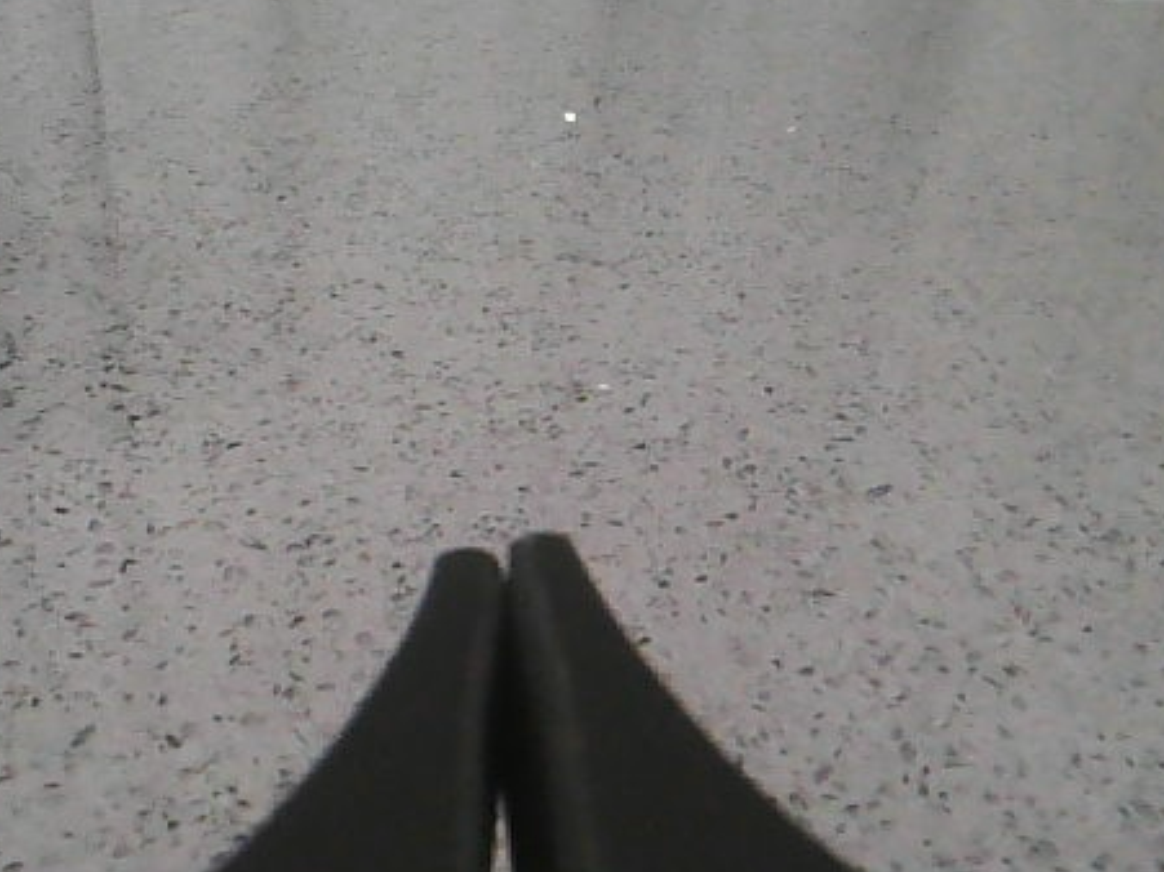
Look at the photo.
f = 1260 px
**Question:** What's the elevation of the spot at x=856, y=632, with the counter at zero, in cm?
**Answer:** About 0.0 cm.

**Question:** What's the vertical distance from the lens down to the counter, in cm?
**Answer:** About 15.3 cm.

